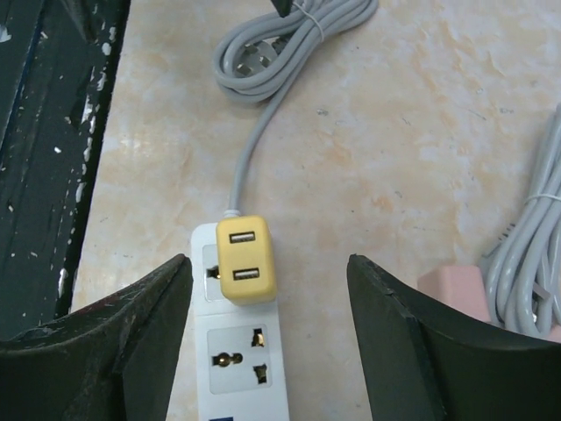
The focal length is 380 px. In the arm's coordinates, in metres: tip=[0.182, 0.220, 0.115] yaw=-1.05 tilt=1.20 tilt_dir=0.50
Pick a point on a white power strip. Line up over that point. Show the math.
White power strip: pixel (241, 379)
Where the gripper would land: (269, 278)
Offset right in the picture ~ -0.014 m
Offset up in the picture ~ -0.048 m
Picture right, in the arm's axes = (cos(yaw), sin(yaw)) = (cos(-1.05), sin(-1.05)) = (0.498, -0.867)
Picture up, in the arm's axes = (-sin(yaw), cos(yaw)) = (0.867, 0.498)
Move = offset right * picture right + offset up * picture up = -0.014 * (0.498, -0.867) + (-0.048) * (0.867, 0.498) = (-0.049, -0.012) m
Target = tip + move = (0.182, 0.220) + (-0.049, -0.012) = (0.133, 0.208) m
Length of the move = sqrt((-0.049)**2 + (-0.012)**2) = 0.050 m
Lined up before the move (within 0.02 m)? 0.050 >= 0.02, so no
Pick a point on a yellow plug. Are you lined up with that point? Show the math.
Yellow plug: pixel (244, 237)
Where the gripper would land: (269, 278)
Offset right in the picture ~ -0.013 m
Offset up in the picture ~ 0.020 m
Picture right, in the arm's axes = (cos(yaw), sin(yaw)) = (cos(-1.05), sin(-1.05)) = (0.498, -0.867)
Picture up, in the arm's axes = (-sin(yaw), cos(yaw)) = (0.867, 0.498)
Move = offset right * picture right + offset up * picture up = -0.013 * (0.498, -0.867) + 0.020 * (0.867, 0.498) = (0.011, 0.021) m
Target = tip + move = (0.182, 0.220) + (0.011, 0.021) = (0.193, 0.241) m
Length of the move = sqrt(0.011**2 + 0.021**2) = 0.024 m
Lined up (within 0.02 m)? 0.024 >= 0.02, so no
